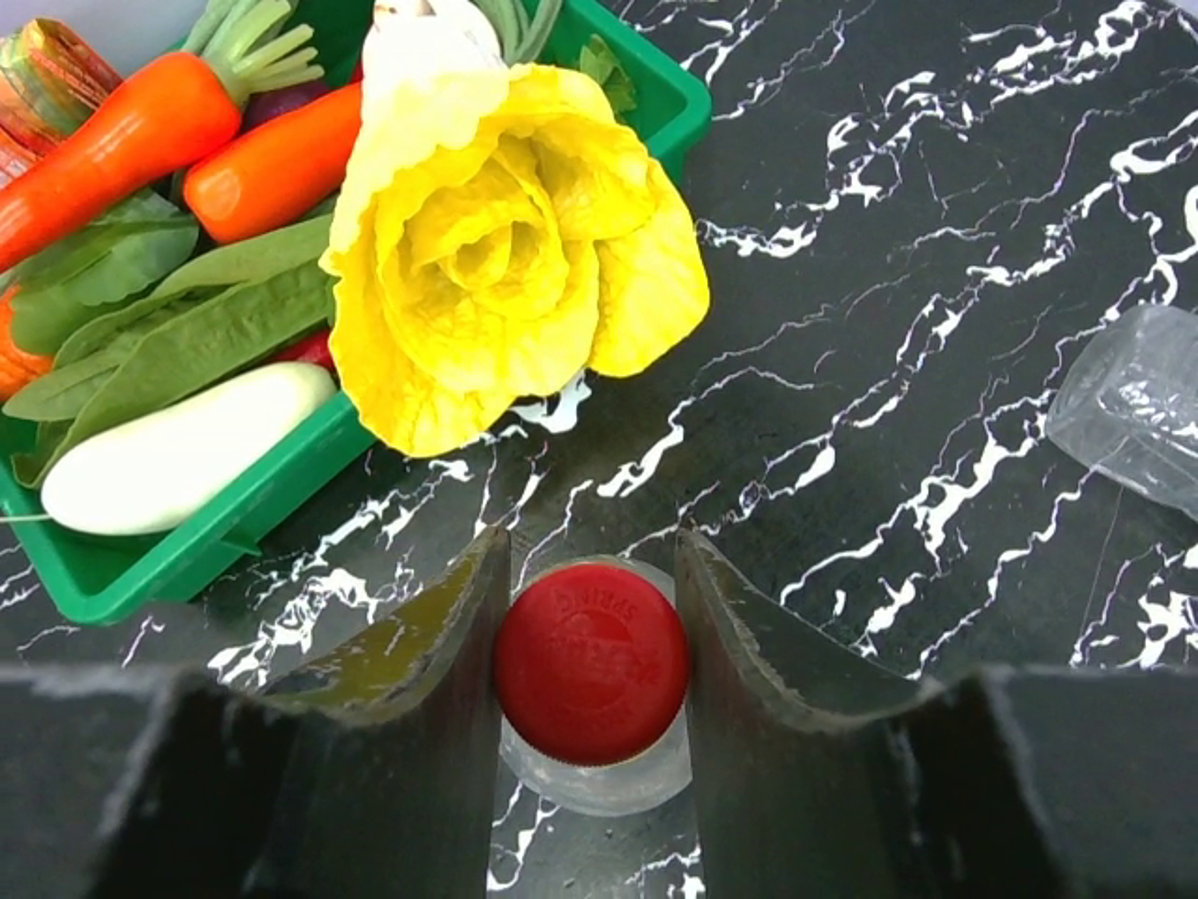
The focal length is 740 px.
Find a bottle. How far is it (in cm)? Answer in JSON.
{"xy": [1125, 407], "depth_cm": 28.9}
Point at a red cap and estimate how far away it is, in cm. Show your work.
Location: (592, 663)
Endpoints: (591, 564), (591, 765)
Span in pixels = 765 - 564 = 201 px
Actual span ~ 3.1 cm
Depth = focal length * actual span / span in pixels = 740 * 3.1 / 201 = 11.4 cm
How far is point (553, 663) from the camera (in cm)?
11.4
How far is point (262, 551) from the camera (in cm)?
36.9
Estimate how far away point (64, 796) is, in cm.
3.1
